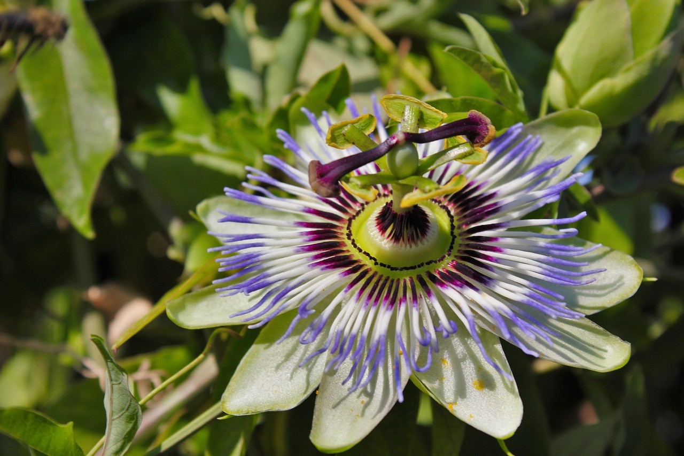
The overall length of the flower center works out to 1.7 cm.
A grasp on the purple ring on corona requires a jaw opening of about 5.9 cm.
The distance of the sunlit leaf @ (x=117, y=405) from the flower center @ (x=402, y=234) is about 5.1 cm.
